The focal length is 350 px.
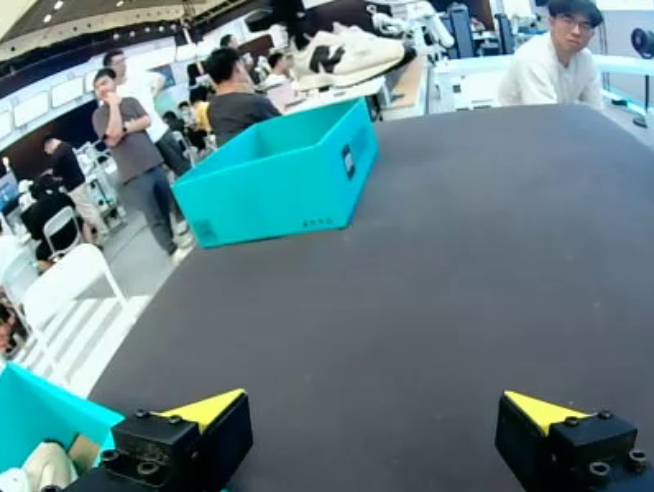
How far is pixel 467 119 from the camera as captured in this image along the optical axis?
0.87 meters

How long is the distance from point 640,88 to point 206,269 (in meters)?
4.72

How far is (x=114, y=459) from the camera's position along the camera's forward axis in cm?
5.9

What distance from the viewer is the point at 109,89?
1.90m

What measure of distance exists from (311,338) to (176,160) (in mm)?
2661

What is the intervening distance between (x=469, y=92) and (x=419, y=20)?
1.71m

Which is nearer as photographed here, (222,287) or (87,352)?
(222,287)

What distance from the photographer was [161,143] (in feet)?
8.13

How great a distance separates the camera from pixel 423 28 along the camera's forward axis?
9.547 feet

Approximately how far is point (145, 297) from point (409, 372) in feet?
8.21

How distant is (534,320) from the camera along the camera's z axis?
11.26 inches

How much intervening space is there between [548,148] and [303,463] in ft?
2.28

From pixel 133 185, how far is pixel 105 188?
3.28 metres

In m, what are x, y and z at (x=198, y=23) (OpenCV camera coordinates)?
(-3.366, -5.435, 6.894)

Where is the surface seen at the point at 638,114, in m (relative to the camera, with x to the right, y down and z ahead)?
(3.444, -1.607, 2.547)

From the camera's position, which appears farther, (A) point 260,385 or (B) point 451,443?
(A) point 260,385

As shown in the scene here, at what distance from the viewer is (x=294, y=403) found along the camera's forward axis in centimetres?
30.1

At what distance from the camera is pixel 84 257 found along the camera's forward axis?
1057 millimetres

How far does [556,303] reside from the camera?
29.2cm

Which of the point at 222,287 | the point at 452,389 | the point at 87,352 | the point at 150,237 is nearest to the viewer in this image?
the point at 452,389

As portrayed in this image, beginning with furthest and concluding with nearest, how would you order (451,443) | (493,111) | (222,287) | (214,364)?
(493,111) > (222,287) > (214,364) > (451,443)

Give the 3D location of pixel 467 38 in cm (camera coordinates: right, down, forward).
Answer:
(132.0, -211.4, 283.6)

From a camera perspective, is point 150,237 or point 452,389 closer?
point 452,389
